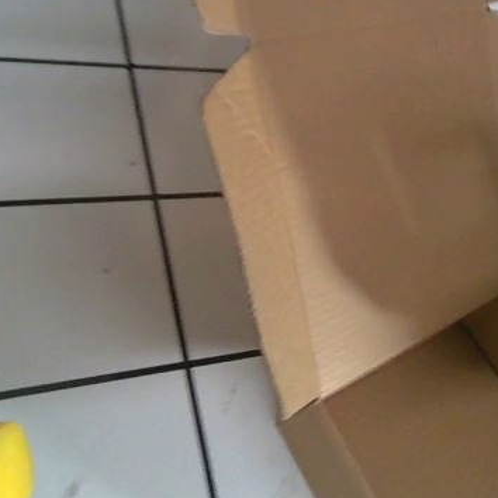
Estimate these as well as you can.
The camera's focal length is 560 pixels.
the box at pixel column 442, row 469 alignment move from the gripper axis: right by 8 centimetres, down by 17 centimetres
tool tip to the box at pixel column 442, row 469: 25 centimetres
